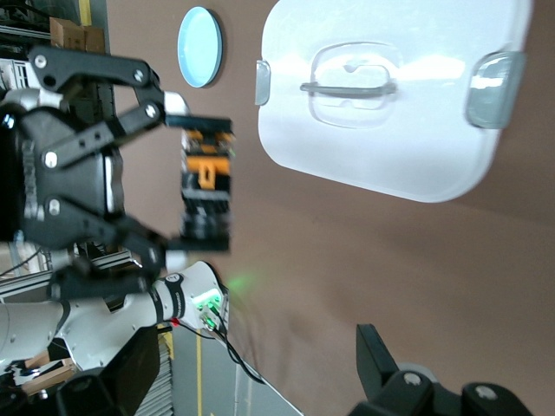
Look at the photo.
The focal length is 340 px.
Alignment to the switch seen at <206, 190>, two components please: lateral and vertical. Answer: left by 34 mm / up by 66 mm
